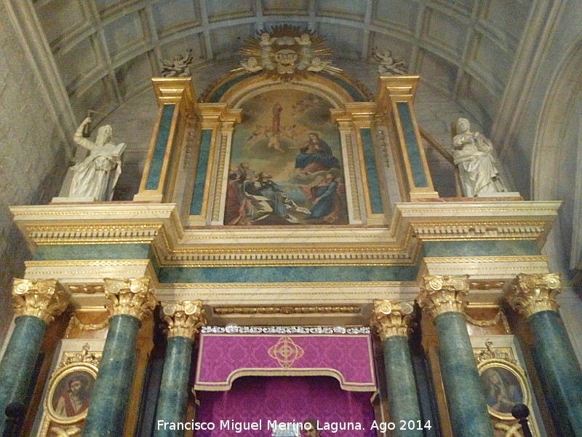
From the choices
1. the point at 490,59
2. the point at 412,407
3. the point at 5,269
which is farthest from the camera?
the point at 490,59

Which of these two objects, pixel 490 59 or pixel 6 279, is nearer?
pixel 6 279

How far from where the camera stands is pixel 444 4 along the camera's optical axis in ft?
34.8

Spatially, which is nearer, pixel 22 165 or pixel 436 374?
pixel 436 374

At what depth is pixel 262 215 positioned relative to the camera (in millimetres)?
8773

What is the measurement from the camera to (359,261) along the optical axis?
25.7 feet

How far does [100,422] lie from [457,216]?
4.88 metres

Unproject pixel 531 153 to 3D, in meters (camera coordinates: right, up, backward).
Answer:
(3.81, 1.03, -9.00)

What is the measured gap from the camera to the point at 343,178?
9336 mm

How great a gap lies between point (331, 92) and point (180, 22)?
350 cm

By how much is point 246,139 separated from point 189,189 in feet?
5.27

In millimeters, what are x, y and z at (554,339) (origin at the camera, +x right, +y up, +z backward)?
(3028, -1382, -6523)

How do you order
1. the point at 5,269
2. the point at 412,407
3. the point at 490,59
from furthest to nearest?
1. the point at 490,59
2. the point at 5,269
3. the point at 412,407

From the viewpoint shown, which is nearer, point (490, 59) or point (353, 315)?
point (353, 315)

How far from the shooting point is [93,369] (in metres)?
7.14

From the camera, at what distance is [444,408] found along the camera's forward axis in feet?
22.5

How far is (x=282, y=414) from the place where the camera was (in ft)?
23.6

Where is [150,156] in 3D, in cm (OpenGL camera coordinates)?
(-215, 96, -873)

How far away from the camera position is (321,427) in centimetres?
702

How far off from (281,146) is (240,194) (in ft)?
4.63

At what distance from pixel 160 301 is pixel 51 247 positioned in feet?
5.20

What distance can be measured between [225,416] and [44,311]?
2.58m

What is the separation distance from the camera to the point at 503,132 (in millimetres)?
9930
